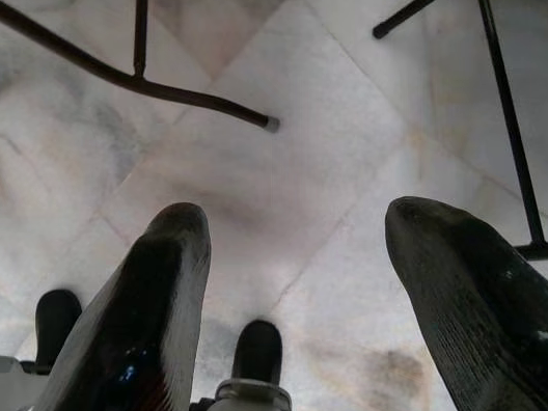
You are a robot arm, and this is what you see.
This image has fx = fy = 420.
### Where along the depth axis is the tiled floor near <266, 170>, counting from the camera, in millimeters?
Depth: 696 mm.

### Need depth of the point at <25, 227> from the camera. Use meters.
I'd estimate 0.668 m.

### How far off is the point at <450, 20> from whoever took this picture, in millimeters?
Its depth is about 771 mm.

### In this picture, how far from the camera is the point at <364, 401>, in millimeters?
Close to 641 mm.

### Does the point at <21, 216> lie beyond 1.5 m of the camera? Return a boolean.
False

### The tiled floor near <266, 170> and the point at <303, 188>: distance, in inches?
They're about 2.7 in apart.

